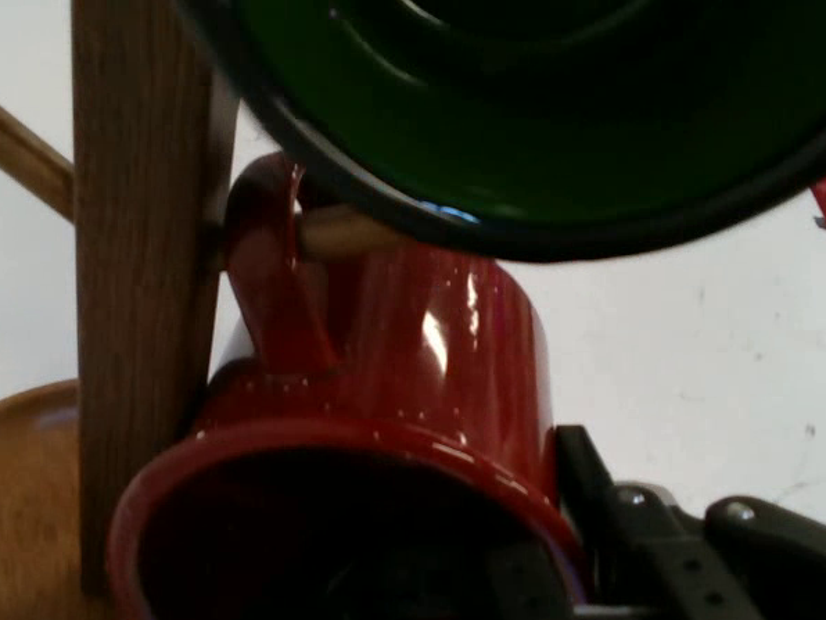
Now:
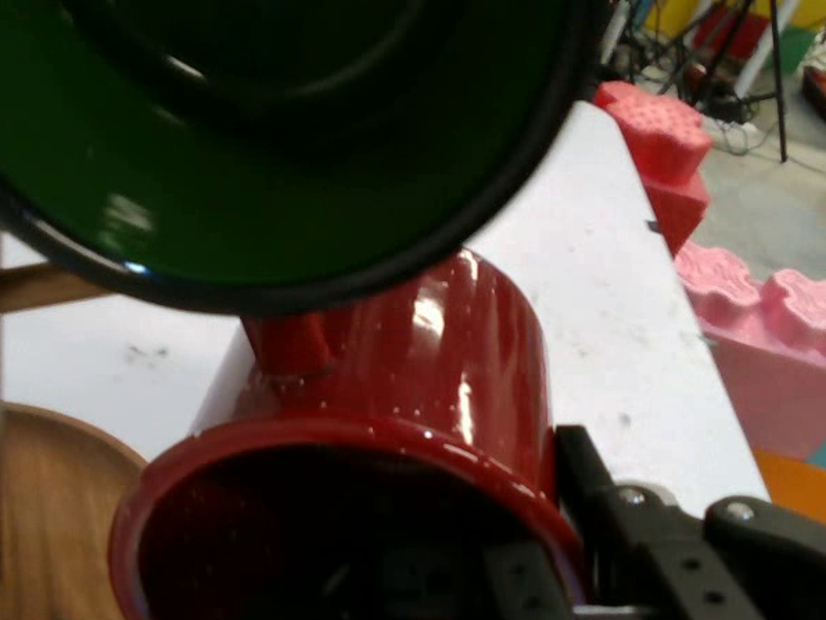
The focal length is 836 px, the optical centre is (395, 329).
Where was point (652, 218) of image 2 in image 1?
[819, 214]
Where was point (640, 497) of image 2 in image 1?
on the gripper
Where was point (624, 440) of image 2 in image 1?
[810, 451]
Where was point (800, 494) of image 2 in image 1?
out of view
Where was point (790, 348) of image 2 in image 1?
out of view
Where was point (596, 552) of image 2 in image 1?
on the gripper
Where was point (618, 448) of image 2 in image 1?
[805, 460]
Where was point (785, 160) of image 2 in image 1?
out of view
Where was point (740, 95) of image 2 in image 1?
out of view
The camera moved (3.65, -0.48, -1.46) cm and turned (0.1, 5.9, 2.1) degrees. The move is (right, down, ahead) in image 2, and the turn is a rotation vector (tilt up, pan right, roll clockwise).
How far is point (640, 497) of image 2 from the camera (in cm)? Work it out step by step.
Same point in image 1: it moves with the camera, so can't triangulate
Depth ≈ 13.9 cm
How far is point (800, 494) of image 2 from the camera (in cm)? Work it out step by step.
Same point in image 1: out of view, so can't triangulate
Depth ≈ 114.1 cm
